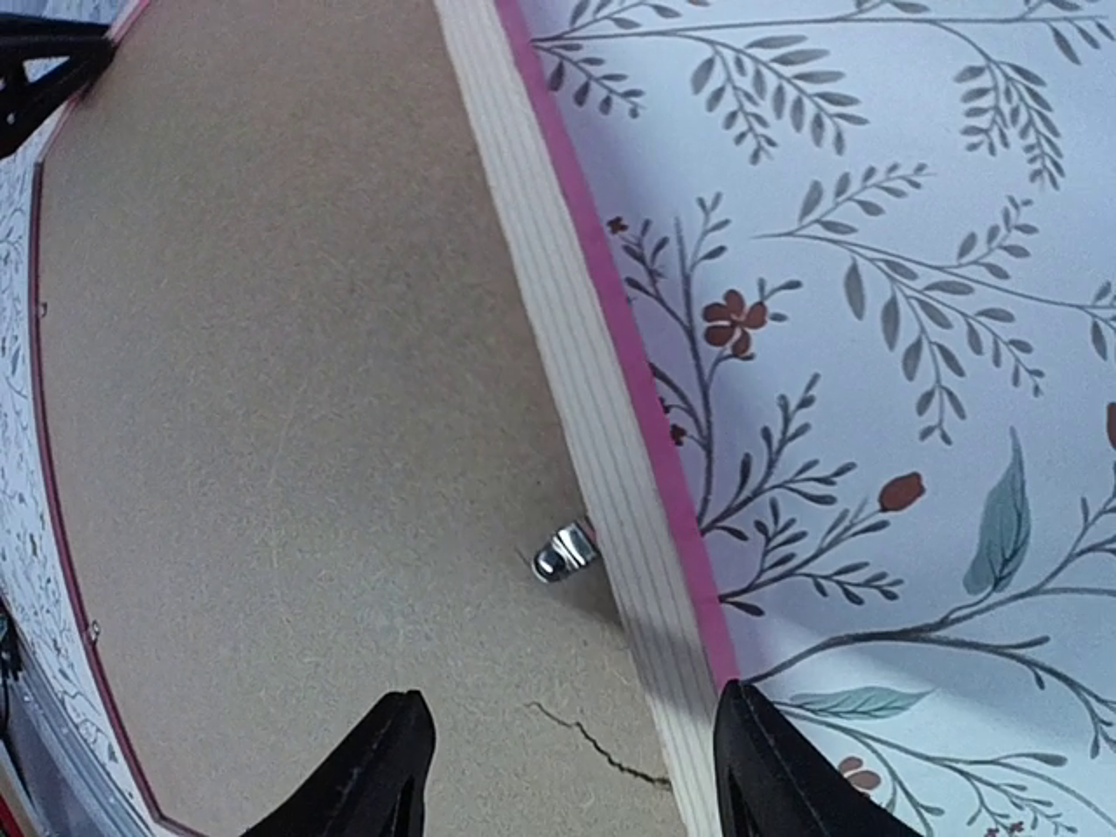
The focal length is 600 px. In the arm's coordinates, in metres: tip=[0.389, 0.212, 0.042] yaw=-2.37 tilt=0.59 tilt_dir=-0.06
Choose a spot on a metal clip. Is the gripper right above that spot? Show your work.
Metal clip: pixel (571, 550)
Going straight down, the gripper lands at: (630, 648)
Error right in the image: about -0.014 m
Error up in the image: about 0.022 m
Image right, in the arm's axes = (cos(yaw), sin(yaw)) = (cos(-2.37), sin(-2.37)) = (-0.717, -0.697)
Image up, in the arm's axes = (-sin(yaw), cos(yaw)) = (0.697, -0.717)
Move = error right * image right + error up * image up = -0.014 * (-0.717, -0.697) + 0.022 * (0.697, -0.717) = (0.025, -0.006) m
Target = tip + move = (0.389, 0.212) + (0.025, -0.006) = (0.414, 0.206) m
Distance to move = sqrt(0.025^2 + (-0.006)^2) = 0.026 m
Lined up (within 0.02 m)? 0.026 >= 0.02, so no
